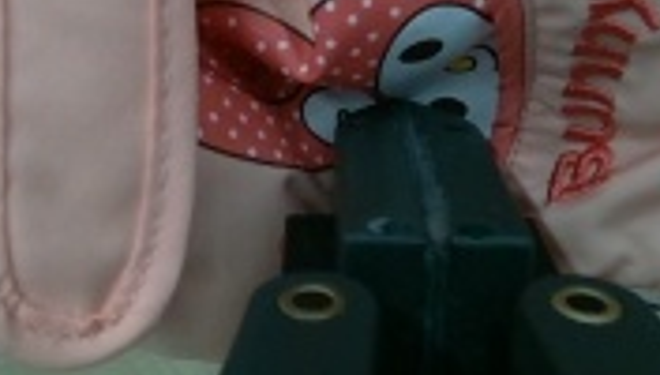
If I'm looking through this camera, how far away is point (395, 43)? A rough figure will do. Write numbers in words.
Ten centimetres
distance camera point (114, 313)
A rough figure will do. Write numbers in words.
Nine centimetres
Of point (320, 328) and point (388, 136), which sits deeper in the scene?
Point (388, 136)
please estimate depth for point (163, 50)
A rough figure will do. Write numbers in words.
Eight centimetres
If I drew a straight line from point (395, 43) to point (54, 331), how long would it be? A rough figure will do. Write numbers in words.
Five centimetres
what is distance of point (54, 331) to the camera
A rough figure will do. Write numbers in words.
Nine centimetres
